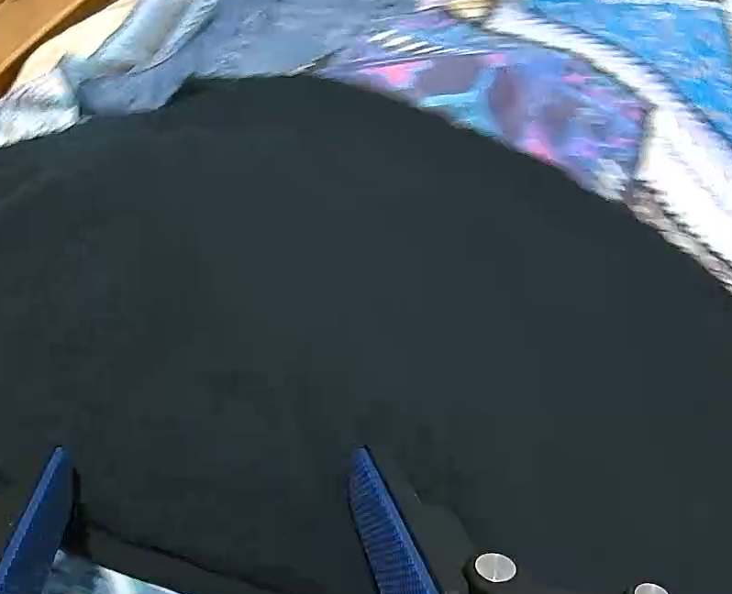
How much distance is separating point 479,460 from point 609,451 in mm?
41

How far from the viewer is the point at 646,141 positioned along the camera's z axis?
31.3 centimetres

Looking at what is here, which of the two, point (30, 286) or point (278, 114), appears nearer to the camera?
point (30, 286)

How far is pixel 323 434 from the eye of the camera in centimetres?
13.4

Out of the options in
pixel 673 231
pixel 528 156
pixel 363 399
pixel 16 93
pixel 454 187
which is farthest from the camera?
pixel 16 93

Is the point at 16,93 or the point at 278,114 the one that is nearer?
the point at 278,114

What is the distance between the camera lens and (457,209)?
0.200m

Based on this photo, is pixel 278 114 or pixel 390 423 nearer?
pixel 390 423

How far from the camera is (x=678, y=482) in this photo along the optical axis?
0.140 metres

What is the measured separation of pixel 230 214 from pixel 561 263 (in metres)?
0.115

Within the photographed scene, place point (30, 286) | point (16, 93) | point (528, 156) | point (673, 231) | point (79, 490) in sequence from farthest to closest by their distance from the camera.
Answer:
point (16, 93), point (673, 231), point (528, 156), point (30, 286), point (79, 490)

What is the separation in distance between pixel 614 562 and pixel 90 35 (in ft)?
1.937

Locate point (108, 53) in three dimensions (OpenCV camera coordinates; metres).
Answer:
(-0.230, -0.237, 0.464)

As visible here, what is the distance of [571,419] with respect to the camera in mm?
147

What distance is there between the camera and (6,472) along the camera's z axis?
0.117 m

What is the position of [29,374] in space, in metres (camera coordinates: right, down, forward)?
(-0.095, 0.022, 0.140)

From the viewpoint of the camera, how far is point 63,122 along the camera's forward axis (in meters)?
0.384

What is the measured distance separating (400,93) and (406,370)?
0.194 m

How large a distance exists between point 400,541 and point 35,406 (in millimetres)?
107

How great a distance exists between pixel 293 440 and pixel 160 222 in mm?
94

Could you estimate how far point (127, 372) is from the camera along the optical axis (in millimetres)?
142

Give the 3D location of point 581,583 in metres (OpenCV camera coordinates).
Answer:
(0.056, 0.065, 0.116)

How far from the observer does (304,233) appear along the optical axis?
18.1cm
